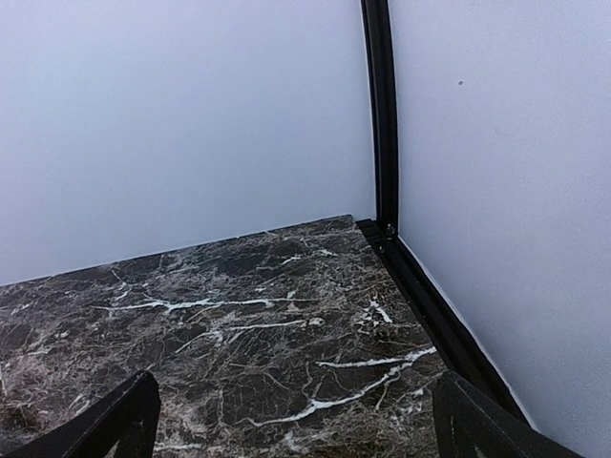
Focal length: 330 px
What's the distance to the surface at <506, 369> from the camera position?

The camera is 9.8 in from the surface at <506, 369>.

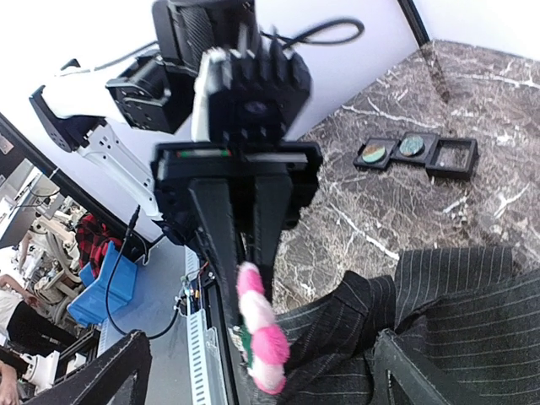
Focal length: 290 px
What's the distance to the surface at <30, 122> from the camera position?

The camera is 21.9 in from the surface at <30, 122>.

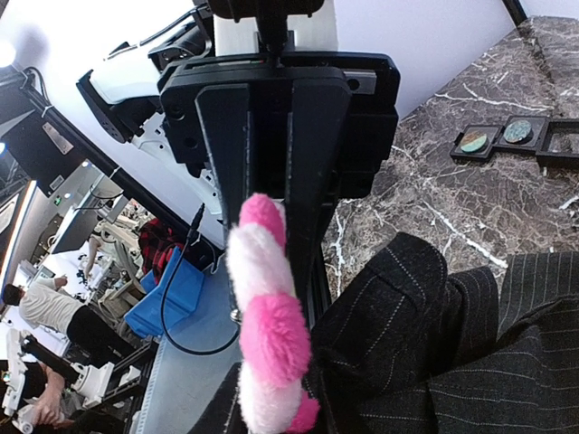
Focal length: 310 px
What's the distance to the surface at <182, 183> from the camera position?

The camera is 29.0 in from the surface at <182, 183>.

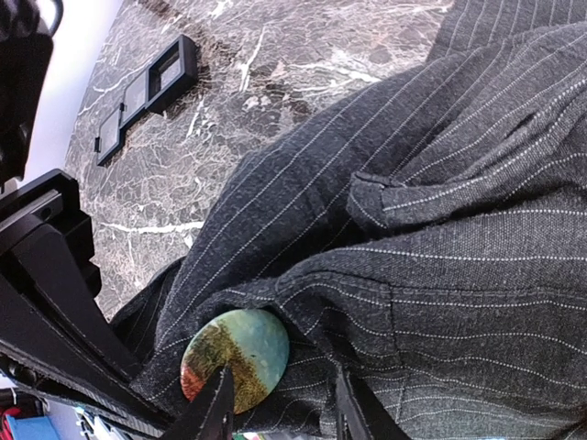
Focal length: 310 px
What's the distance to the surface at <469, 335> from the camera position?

The camera is 3.0 in from the surface at <469, 335>.

